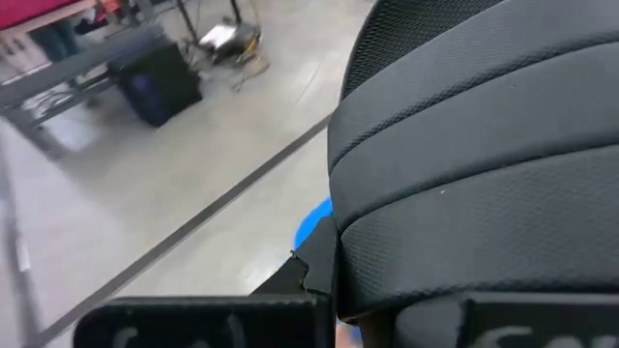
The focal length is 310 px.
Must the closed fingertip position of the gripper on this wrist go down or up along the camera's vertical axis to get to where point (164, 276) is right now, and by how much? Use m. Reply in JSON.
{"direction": "down", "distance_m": 0.472}

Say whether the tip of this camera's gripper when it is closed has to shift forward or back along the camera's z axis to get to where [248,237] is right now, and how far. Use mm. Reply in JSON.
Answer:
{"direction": "forward", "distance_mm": 1495}

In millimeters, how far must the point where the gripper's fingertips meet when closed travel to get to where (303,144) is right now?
1909

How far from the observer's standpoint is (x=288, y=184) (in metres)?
1.800

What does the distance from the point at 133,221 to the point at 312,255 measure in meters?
2.026

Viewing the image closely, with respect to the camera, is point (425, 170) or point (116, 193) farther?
point (116, 193)

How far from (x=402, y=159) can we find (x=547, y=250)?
0.038m

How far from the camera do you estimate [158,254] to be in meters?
1.627

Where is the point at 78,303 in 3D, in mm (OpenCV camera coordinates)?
(-1133, 613, 1506)

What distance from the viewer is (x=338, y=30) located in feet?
9.990

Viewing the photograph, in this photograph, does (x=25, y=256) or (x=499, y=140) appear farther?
(x=25, y=256)

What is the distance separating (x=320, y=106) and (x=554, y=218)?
226.7 cm

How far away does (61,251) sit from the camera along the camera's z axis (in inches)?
68.54

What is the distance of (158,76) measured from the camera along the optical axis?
88.98 inches

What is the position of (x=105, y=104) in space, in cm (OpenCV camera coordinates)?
(-183.7, -64.3, 276.7)

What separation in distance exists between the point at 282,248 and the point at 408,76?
1495 mm

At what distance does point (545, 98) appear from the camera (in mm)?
70

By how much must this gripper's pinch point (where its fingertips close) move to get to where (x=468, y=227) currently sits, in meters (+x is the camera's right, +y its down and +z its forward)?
(0.025, -0.008, -0.040)

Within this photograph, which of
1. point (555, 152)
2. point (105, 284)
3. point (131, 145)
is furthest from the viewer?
point (131, 145)

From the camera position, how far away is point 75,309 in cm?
148.7

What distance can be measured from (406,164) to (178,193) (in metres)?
2.006

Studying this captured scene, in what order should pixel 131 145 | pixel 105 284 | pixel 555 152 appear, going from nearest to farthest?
pixel 555 152
pixel 105 284
pixel 131 145

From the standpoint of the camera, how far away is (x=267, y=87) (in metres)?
2.555

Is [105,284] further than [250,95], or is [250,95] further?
[250,95]

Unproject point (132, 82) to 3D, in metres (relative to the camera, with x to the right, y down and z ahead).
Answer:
(-1.234, -0.651, 2.143)

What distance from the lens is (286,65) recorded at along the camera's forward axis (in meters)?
2.755

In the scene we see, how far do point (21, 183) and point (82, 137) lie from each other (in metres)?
0.507
